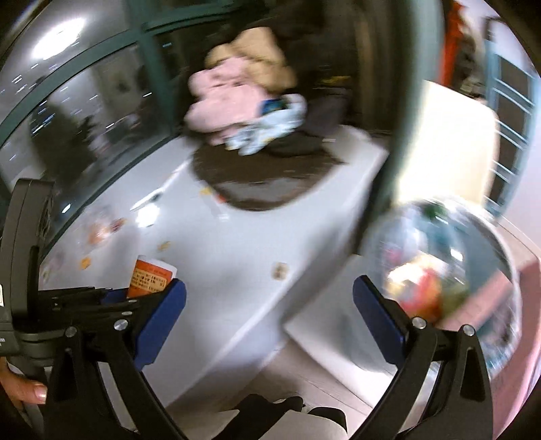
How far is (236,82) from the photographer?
1.530 ft

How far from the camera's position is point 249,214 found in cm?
41.4

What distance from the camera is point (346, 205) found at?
0.39 m

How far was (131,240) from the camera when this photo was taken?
1.417 ft

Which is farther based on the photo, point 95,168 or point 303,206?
point 95,168

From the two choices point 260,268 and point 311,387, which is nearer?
point 260,268

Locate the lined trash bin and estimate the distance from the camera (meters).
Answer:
(440, 291), 0.197 meters

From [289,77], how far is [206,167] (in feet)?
1.02

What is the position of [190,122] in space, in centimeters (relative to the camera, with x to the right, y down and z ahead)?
(-22.5, -29.4, 51.6)

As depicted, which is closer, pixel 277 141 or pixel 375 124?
pixel 277 141

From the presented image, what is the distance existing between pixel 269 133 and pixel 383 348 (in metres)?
0.47

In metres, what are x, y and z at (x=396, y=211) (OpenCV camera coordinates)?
(0.168, -0.016, 0.234)

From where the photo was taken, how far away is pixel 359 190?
16.42 inches

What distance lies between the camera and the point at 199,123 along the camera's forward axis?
1.638 ft

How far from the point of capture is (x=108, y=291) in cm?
13.9

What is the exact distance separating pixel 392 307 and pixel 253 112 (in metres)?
0.53

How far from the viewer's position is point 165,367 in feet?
0.78

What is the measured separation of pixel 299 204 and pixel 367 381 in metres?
0.44
